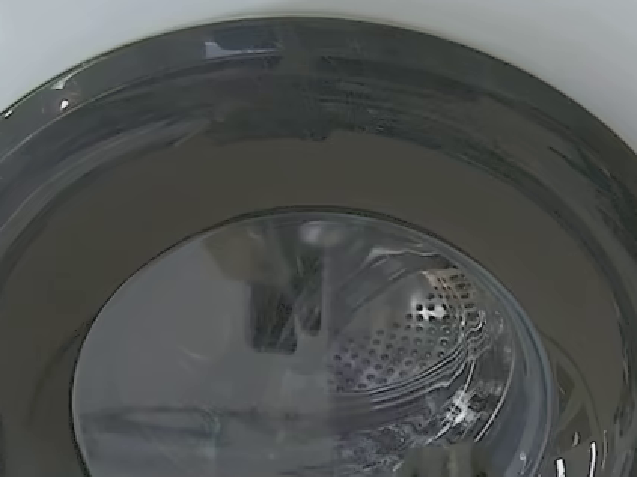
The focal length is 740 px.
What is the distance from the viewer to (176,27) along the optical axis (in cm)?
38.1

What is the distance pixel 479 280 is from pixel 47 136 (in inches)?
9.84

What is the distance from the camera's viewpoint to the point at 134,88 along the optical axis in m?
0.384

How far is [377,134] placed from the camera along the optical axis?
39.9 centimetres

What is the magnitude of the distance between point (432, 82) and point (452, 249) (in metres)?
0.101

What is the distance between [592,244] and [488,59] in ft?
0.391

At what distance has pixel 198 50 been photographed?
0.381 m

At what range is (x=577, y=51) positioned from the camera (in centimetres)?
41.3

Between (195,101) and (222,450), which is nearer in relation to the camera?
(195,101)

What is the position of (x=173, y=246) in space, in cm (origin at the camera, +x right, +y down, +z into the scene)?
(-7.7, 0.6, 43.0)

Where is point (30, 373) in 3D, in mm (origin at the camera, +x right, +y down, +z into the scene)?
(-166, 80, 454)

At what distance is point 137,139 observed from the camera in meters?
0.394

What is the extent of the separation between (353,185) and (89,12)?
14.9 cm

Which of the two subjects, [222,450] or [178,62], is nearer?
[178,62]

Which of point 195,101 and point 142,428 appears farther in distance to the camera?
point 142,428

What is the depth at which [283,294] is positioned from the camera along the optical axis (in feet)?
1.628

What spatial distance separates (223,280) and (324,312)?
68mm

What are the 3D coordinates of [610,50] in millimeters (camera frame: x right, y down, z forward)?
(160, -103, 414)

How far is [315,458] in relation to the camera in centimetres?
54.4

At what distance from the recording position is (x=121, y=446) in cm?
50.4

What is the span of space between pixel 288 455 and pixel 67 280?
8.12 inches
